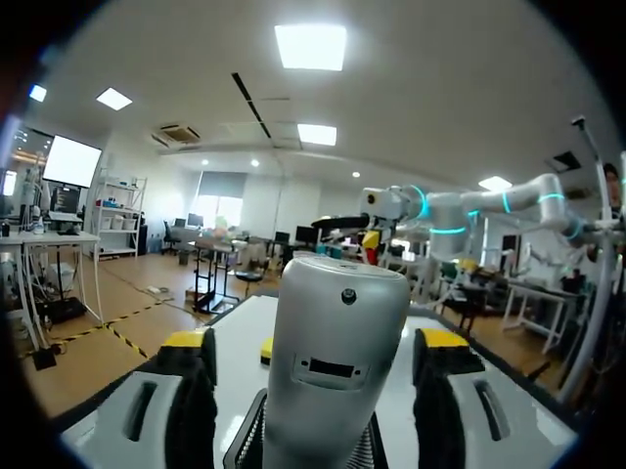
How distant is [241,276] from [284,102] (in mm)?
2266

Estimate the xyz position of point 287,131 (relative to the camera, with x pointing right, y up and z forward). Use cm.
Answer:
(-50.5, 181.6, 304.3)

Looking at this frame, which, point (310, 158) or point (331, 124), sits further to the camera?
point (310, 158)

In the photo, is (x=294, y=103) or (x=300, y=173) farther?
(x=300, y=173)

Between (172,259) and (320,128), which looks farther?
(172,259)

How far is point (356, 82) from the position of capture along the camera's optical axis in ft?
5.54

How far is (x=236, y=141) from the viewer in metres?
3.53

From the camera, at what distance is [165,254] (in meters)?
4.20

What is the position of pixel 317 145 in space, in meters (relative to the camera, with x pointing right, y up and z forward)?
(-0.007, 1.753, 3.476)

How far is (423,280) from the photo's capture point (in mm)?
2078

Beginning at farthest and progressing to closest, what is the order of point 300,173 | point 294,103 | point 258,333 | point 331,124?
point 300,173 > point 331,124 > point 294,103 > point 258,333

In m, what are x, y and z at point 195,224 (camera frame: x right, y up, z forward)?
(-3.276, 0.466, 4.842)

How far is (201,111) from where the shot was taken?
2.33m

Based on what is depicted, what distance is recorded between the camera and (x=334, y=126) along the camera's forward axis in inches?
108.17

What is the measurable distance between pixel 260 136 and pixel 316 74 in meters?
1.95

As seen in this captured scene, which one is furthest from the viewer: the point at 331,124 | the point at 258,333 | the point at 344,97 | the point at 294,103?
the point at 331,124

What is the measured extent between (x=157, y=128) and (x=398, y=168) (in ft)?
15.94

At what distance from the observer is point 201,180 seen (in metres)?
4.87

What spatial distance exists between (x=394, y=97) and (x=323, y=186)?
3.38 m

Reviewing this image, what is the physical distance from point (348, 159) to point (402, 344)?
3819 mm

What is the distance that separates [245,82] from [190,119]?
1.50m

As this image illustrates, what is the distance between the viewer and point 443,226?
0.45 metres

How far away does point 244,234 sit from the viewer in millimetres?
4866
